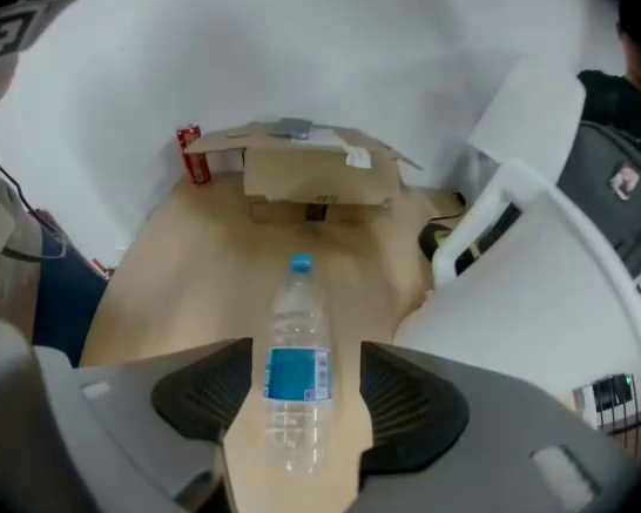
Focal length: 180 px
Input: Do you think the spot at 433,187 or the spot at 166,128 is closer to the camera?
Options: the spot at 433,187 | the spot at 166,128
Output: the spot at 166,128
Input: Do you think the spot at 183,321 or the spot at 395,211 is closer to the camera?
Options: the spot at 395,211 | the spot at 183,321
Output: the spot at 183,321
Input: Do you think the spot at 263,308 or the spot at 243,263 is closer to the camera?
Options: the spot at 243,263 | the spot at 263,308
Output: the spot at 263,308
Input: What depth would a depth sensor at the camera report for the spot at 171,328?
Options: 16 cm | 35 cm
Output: 16 cm
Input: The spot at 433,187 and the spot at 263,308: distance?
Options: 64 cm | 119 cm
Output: 64 cm
